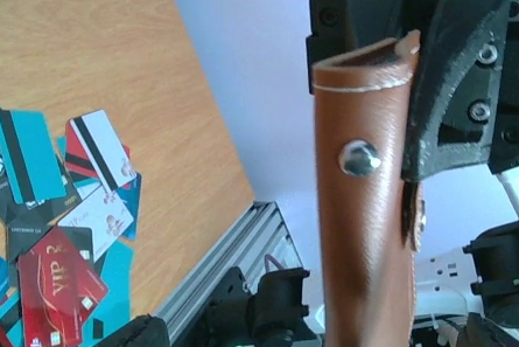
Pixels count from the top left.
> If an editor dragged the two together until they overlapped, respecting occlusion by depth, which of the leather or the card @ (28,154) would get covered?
the card
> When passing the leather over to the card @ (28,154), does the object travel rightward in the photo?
no
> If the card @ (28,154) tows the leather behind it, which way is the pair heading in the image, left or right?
left
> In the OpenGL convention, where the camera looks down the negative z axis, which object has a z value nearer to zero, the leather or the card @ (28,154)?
the leather
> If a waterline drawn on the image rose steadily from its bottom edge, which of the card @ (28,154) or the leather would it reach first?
the leather
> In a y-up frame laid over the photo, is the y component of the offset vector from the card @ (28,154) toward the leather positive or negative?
negative
